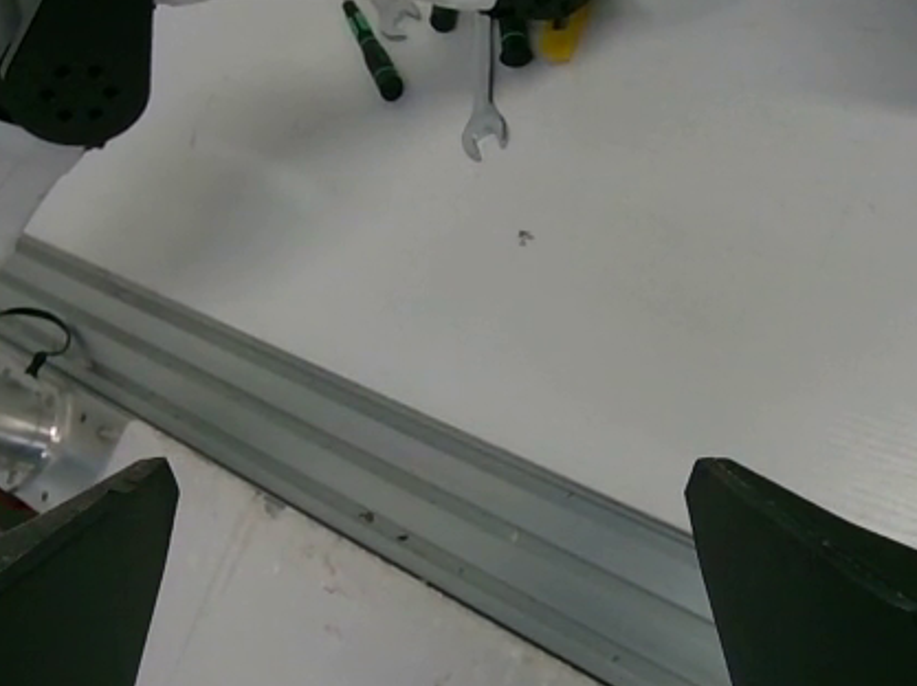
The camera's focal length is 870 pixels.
Query: To avoid a collision with the silver wrench seen at (484, 124), should the gripper sidestep left or right?
Result: left
Query: If we drive the gripper forward 20 cm, do the fingertips go past the point where they'd be even with the silver wrench seen at (484, 124)? Answer yes or no.
Result: no
